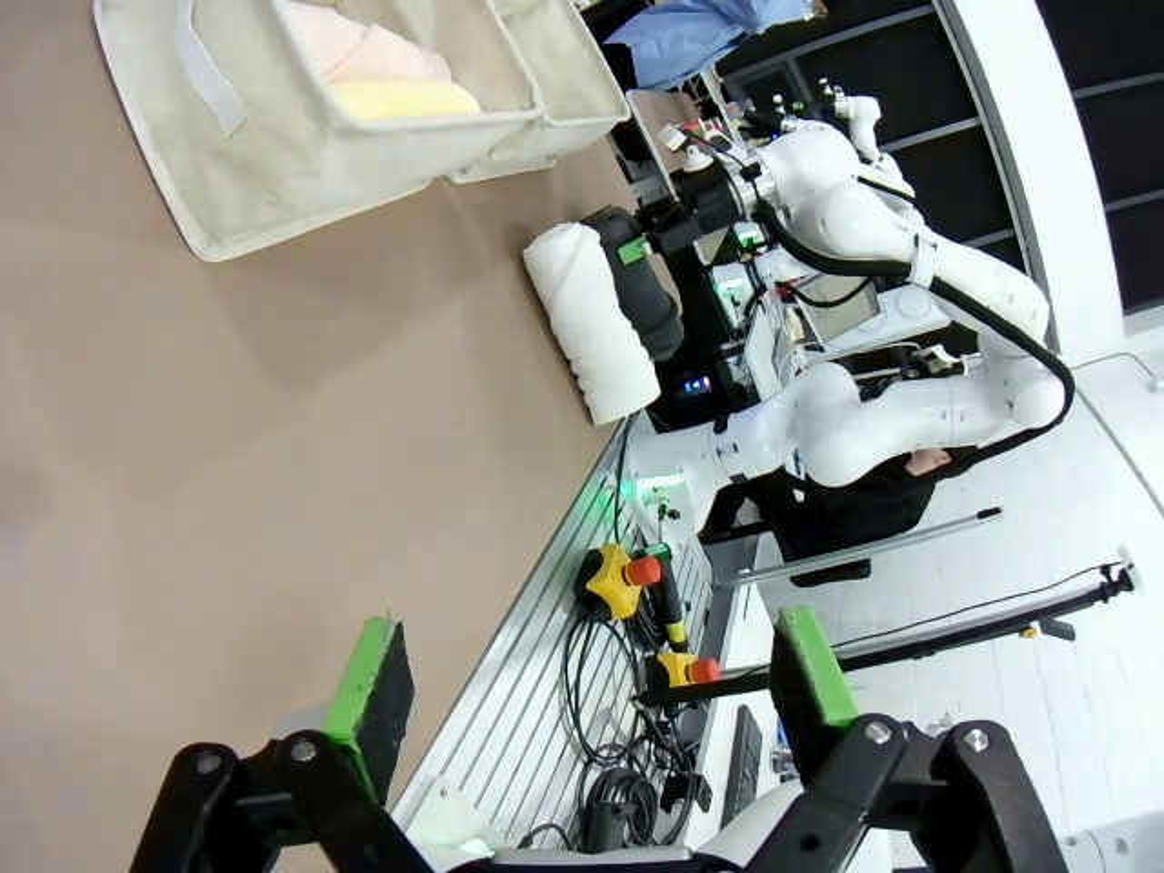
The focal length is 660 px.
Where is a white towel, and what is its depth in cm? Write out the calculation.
Pixel: (568, 268)
Edges: (553, 230), (630, 412)
Span in the image = √((630 − 553)² + (412 − 230)²) = 198 px
Actual span ≈ 20.6 cm
Depth = focal length × actual span / span in the image = 660 × 20.6 / 198 = 68.7 cm
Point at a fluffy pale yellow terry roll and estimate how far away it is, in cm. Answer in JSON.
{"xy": [433, 95], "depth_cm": 46.9}
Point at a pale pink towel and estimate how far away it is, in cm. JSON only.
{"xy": [346, 50], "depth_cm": 38.2}
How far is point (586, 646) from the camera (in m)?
0.839
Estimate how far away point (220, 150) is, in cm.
29.4
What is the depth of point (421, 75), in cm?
46.1
